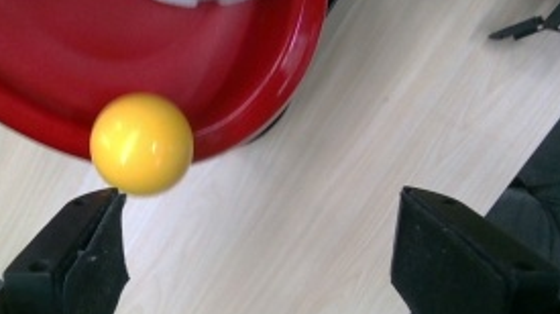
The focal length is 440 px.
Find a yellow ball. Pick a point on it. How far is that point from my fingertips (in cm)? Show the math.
Where the fingertips would meet: at (254, 219), depth ≈ 11.4 cm
Yellow ball: at (141, 143), depth ≈ 12.5 cm
Forward = object depth − fingertip depth = 12.5 − 11.4 = 1.1 cm
Right of the fingertips ≈ -3.1 cm
Down from the fingertips ≈ -2.0 cm
Total distance = √(forward² + right² + down²) = √(1.1² + (-3.1)² + (-2.0)²) = 3.8 cm
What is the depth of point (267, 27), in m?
0.15
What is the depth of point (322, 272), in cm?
48.0
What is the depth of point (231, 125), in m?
0.16
